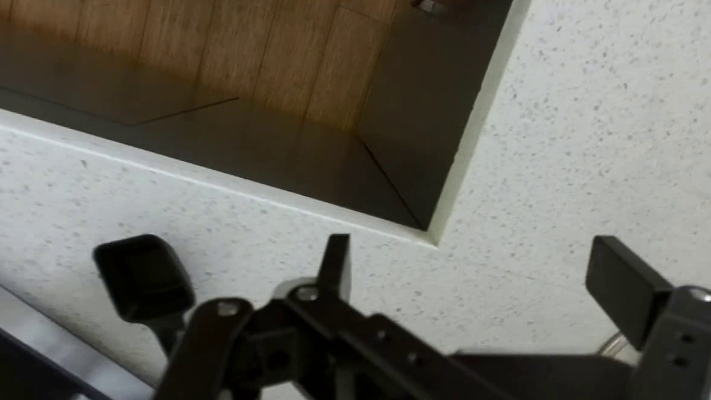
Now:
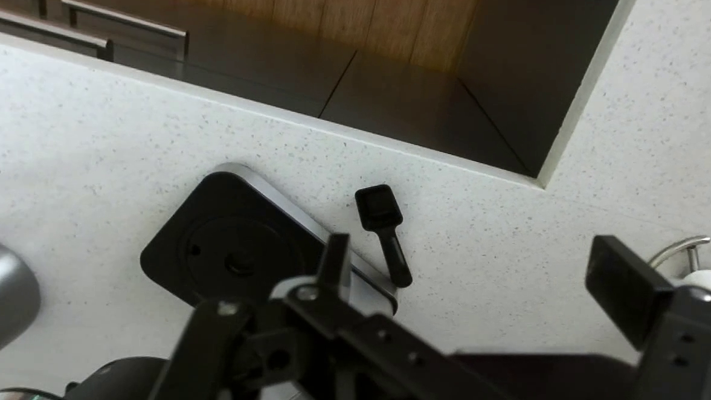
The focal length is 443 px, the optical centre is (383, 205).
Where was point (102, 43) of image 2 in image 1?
out of view
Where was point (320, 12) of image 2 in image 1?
[199, 57]
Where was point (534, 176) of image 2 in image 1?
[423, 228]
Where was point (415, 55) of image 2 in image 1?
[310, 111]
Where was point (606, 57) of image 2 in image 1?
[513, 38]
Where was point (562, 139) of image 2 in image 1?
[458, 169]
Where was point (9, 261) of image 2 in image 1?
out of view
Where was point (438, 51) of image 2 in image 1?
[337, 107]
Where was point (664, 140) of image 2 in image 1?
[603, 171]
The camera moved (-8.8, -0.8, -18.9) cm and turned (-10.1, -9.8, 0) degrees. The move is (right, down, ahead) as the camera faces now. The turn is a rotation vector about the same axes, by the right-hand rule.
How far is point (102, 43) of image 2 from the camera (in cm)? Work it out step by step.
Match in image 1: out of view, so can't triangulate
Depth: about 50.2 cm
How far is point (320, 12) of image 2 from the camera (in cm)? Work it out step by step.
Match in image 1: (199, 57)
Lens distortion: small
Corrected for the turn = (199, 57) rotated by (10.1, 9.8, 0) degrees = (272, -25)
Shift in x = 272 - 320 = -48 px
Pixels from centre = 272 - 383 = -111 px
Depth = (focal length * move right - pixels from centre * move ahead) / shift = (443 * (-8.8) - (-111) * (-18.9)) / (-48) = (-3898.4 - 2097.9) / (-48) = -5996.3 / (-48) = 124.9 cm
